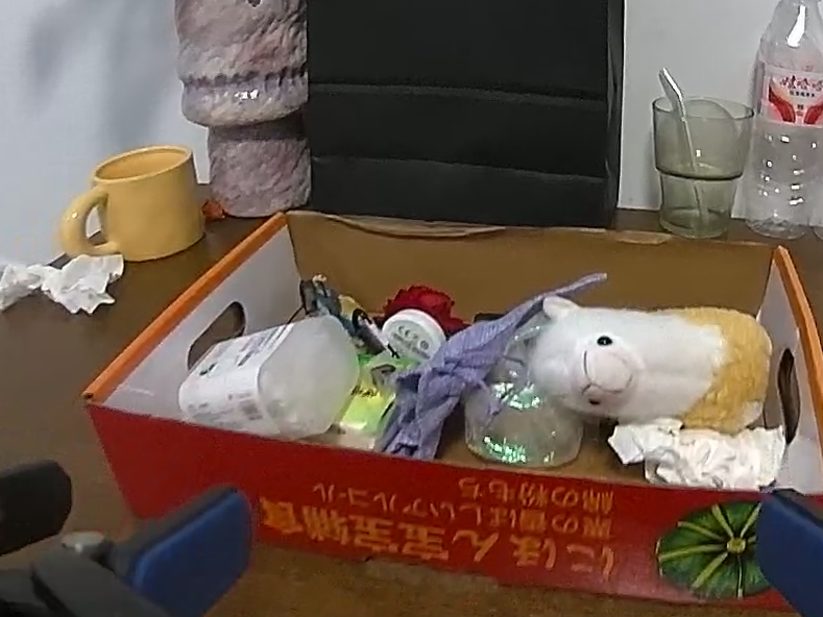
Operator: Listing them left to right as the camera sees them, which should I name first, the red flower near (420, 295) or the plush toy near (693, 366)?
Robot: the red flower
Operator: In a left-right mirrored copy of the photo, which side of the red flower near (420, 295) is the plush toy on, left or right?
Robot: left
